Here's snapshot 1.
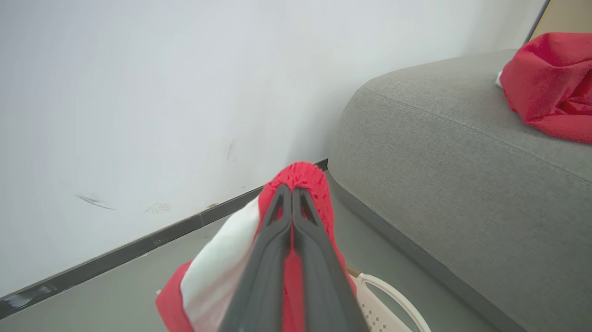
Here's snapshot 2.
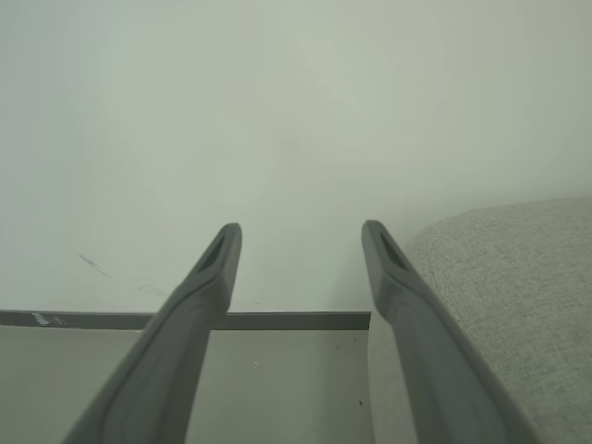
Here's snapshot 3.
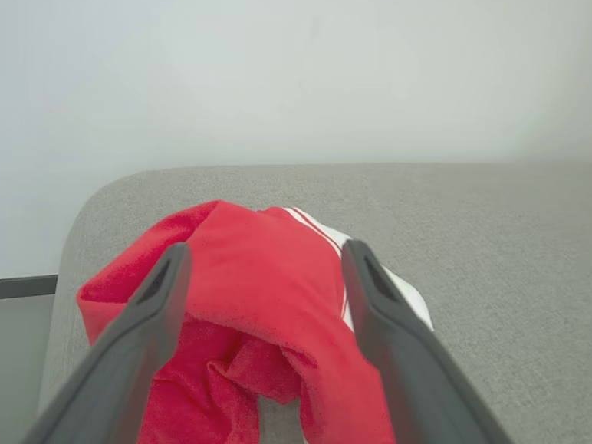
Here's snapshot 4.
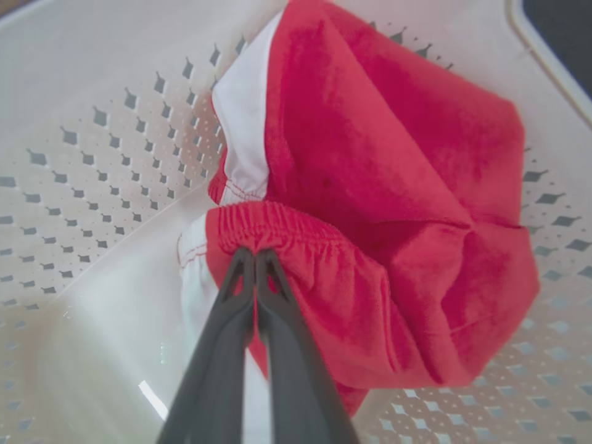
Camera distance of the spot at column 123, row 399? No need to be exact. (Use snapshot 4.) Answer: It's about 16 cm away.
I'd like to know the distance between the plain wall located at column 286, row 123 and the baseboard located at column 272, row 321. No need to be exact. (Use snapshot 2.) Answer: Around 36 cm.
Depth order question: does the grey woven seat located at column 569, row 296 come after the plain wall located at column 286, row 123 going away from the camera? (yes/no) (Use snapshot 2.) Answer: no
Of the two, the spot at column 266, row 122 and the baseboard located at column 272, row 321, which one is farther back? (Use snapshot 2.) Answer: Looks like the baseboard located at column 272, row 321.
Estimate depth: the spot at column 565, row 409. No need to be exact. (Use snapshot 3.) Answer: I'd estimate 26 cm.
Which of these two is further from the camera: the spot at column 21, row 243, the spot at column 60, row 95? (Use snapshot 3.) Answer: That's the spot at column 21, row 243.
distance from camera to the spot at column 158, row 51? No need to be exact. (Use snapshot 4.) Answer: 10 cm.
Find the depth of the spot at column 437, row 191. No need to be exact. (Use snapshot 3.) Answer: I'd say 44 cm.
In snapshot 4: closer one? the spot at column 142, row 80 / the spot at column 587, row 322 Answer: The spot at column 142, row 80 is closer to the camera.
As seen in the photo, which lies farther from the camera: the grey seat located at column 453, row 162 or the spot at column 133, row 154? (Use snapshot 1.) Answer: The spot at column 133, row 154 is deeper.
